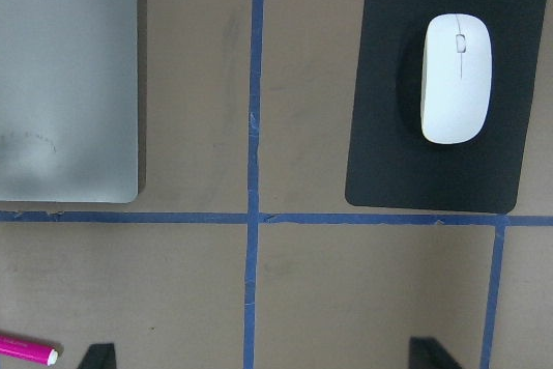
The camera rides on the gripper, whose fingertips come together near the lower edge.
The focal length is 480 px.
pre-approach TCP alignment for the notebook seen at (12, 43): left by 19.4 centimetres / up by 15.0 centimetres
